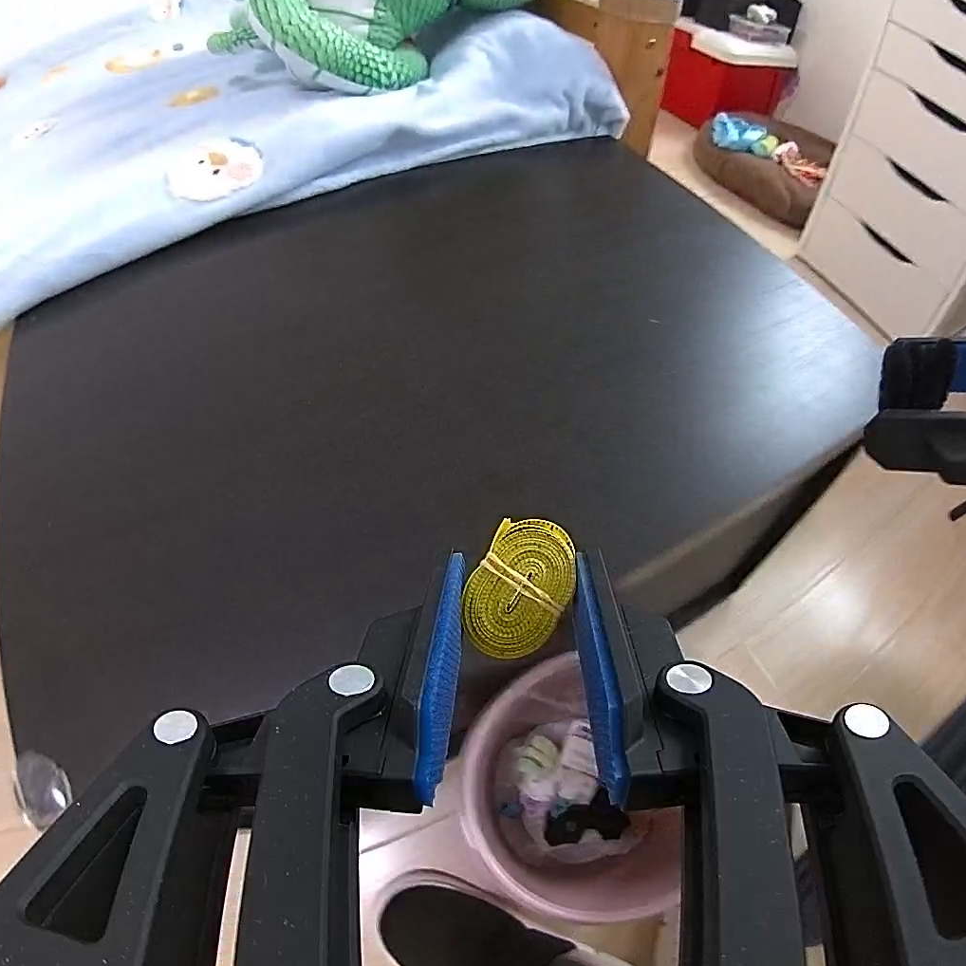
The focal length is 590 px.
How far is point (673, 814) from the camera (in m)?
0.438
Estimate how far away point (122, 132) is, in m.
0.500
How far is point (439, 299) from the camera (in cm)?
36.5
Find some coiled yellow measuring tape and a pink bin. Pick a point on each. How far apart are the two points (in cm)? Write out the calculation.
Coiled yellow measuring tape: at (519, 590), depth ≈ 11.3 cm
Pink bin: at (640, 882), depth ≈ 35.3 cm
Difference in the image plane ≈ 34.4 cm
Depth difference = 35.3 - 11.3 = 24.0 cm
Distance = √(difference in the image plane² + depth difference²) = √(34.4² + 24.0²) = 41.9 cm
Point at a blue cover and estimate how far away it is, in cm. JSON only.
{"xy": [123, 196], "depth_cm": 37.3}
